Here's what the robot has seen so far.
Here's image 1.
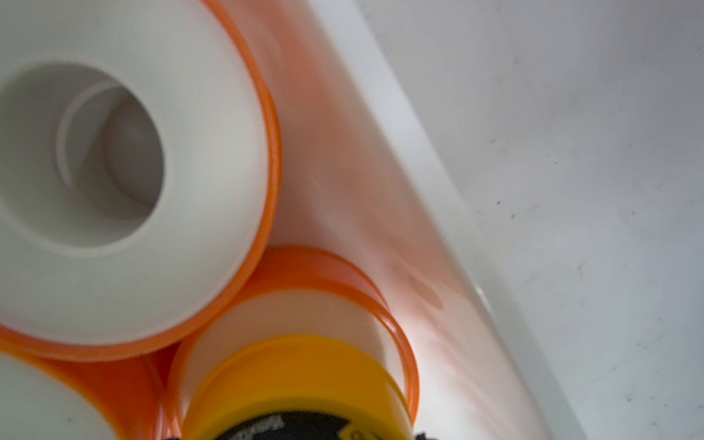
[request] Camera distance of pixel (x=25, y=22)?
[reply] About 6.0 cm.
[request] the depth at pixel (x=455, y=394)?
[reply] Approximately 14.6 cm.
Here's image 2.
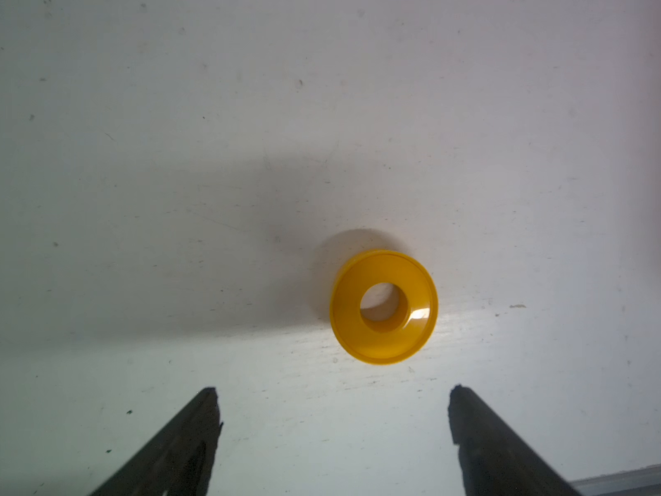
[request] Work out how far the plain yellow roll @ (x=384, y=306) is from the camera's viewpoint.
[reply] 15.7 cm.
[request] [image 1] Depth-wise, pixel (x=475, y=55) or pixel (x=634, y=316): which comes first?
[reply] The nearer one is pixel (x=475, y=55).
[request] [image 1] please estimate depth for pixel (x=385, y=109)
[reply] The camera is 12.6 cm from pixel (x=385, y=109).
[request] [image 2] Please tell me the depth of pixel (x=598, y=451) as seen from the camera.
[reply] It's roughly 17.5 cm from the lens.
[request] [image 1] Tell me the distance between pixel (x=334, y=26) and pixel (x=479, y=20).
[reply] roughly 4.4 cm
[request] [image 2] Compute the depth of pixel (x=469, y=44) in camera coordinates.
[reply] Its depth is about 14.2 cm.
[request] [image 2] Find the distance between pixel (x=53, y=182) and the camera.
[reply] Maybe 14.5 cm.
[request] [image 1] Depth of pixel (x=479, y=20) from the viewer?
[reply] That's 12.7 cm.
